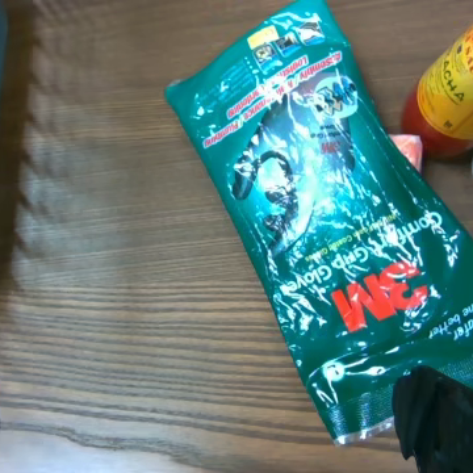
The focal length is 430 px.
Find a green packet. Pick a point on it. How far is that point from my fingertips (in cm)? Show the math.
Where the fingertips would meet: at (198, 388), depth ≈ 9.5 cm
Green packet: at (392, 302), depth ≈ 27.1 cm
Ahead = object depth - fingertip depth = 27.1 - 9.5 = 17.6 cm
Right of the fingertips ≈ 12.2 cm
Down from the fingertips ≈ 0.8 cm
Total distance = √(ahead² + right² + down²) = √(17.6² + 12.2² + 0.8²) = 21.4 cm
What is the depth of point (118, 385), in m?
0.330
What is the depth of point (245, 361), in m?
0.320
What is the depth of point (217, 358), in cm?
32.3
